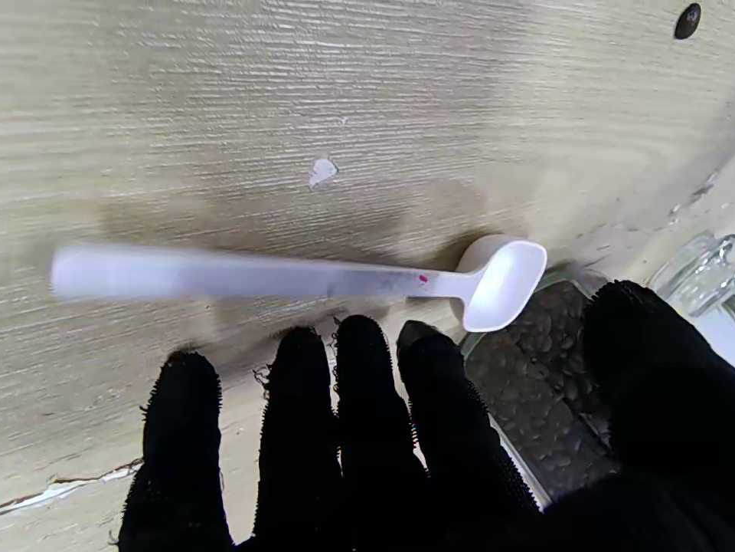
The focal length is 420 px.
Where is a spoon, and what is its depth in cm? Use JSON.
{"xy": [293, 277], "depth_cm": 13.7}
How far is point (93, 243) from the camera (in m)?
0.096
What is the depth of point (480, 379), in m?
0.247
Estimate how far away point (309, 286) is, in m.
0.145
